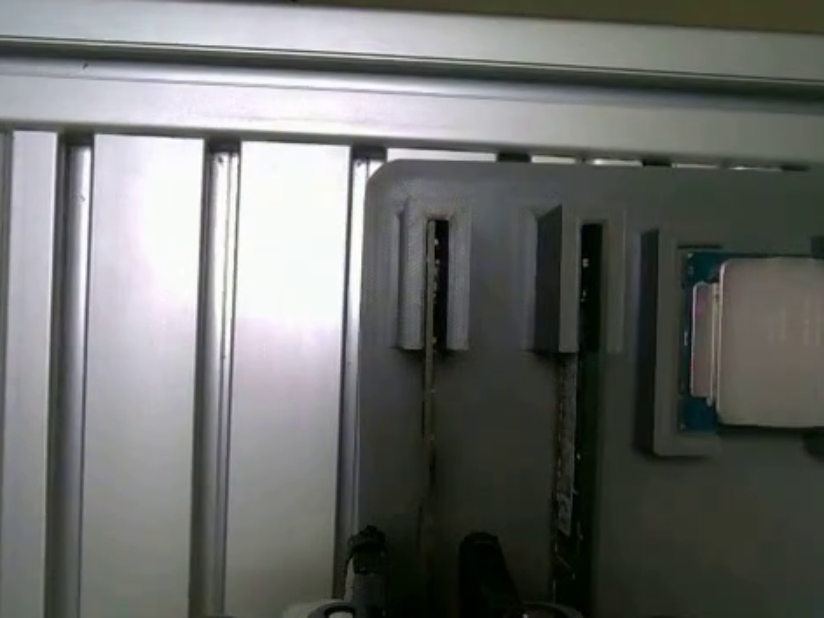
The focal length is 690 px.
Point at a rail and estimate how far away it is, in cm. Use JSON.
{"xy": [330, 77], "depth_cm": 18.6}
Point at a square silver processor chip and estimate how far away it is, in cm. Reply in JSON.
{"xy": [786, 341], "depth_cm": 16.7}
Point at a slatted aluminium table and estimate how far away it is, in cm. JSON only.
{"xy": [140, 383], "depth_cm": 18.5}
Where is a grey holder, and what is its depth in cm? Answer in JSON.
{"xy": [507, 501], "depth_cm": 17.9}
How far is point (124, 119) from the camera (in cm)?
18.2
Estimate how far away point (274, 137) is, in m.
0.184
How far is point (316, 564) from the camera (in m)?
0.186
